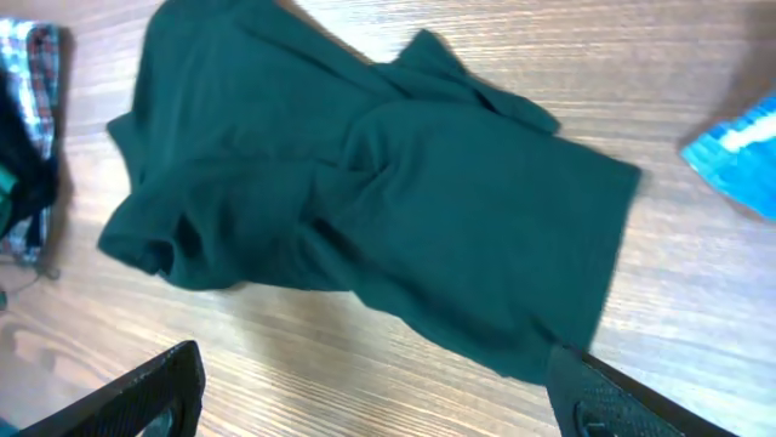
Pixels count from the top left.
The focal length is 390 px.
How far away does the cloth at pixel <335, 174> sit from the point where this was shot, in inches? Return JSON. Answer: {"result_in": 15.2}
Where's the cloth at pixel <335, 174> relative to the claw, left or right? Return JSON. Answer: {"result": "left"}
